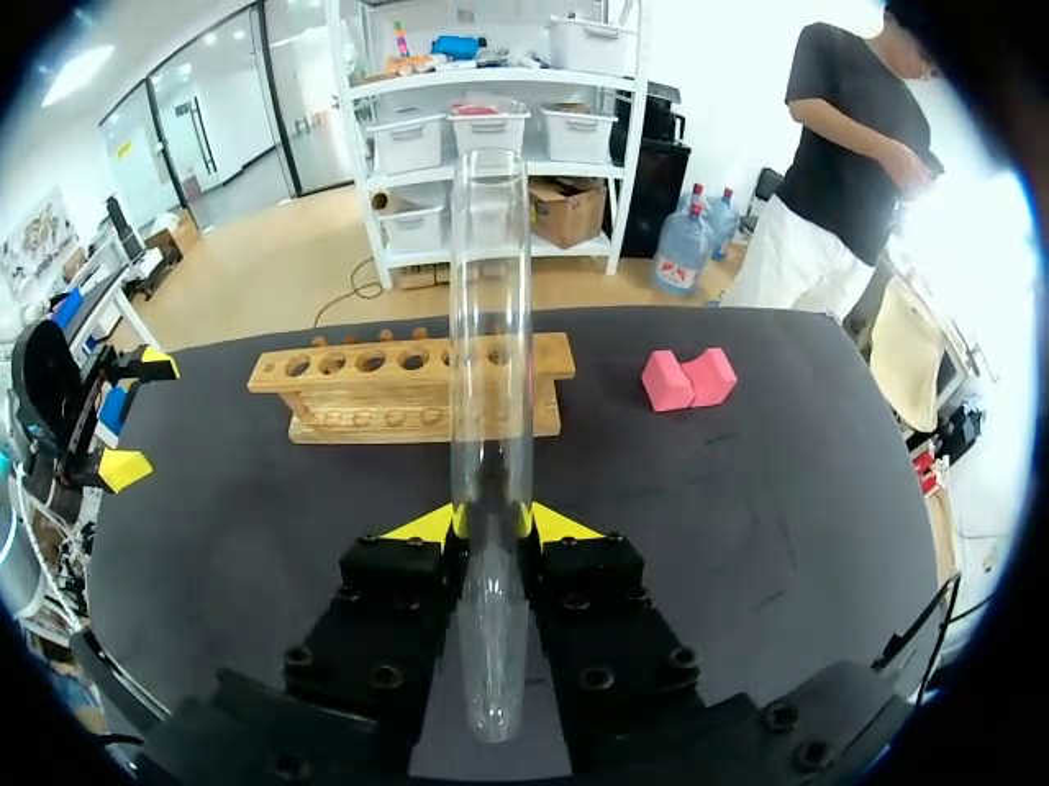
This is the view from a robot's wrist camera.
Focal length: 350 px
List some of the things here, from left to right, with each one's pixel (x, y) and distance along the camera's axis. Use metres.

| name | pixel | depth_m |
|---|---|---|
| wooden test tube rack | [382, 392] | 0.273 |
| cardboard box | [410, 277] | 1.647 |
| white plastic storage bin | [412, 141] | 1.055 |
| white plastic storage bin | [412, 221] | 1.375 |
| white plastic storage bin | [489, 220] | 0.099 |
| white plastic storage bin | [495, 130] | 1.019 |
| white metal shelf | [533, 153] | 1.269 |
| cardboard box | [566, 213] | 1.361 |
| white plastic storage bin | [571, 136] | 1.107 |
| white metal shelf | [599, 246] | 1.572 |
| pink block | [666, 383] | 0.273 |
| blue water jug | [685, 243] | 1.349 |
| pink block | [712, 377] | 0.279 |
| blue water jug | [720, 215] | 1.548 |

